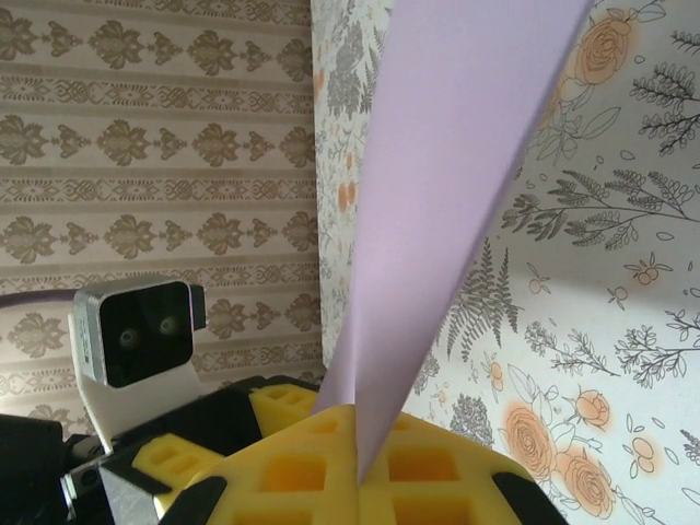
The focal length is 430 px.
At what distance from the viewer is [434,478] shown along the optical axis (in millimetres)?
72

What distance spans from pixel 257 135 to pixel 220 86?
0.092 m

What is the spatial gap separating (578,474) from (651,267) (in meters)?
0.111

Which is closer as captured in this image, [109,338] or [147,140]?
[109,338]

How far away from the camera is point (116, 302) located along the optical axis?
16.9 cm

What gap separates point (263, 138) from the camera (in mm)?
701

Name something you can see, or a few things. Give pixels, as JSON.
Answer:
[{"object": "sheet", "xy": [459, 164]}]

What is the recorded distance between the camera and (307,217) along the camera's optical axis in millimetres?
736

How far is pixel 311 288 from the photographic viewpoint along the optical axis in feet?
2.461

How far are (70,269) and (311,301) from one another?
1.225 feet

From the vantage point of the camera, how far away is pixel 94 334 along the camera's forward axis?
0.168 meters

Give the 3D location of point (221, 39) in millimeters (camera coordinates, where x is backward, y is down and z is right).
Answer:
(-667, -350, -208)

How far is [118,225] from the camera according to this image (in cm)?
64.7

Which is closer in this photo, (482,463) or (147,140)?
(482,463)

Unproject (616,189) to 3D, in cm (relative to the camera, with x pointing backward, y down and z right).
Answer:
(-18.1, -3.1, 11.2)

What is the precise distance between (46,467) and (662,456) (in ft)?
0.904

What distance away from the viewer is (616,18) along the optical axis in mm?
176

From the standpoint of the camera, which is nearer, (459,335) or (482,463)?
(482,463)
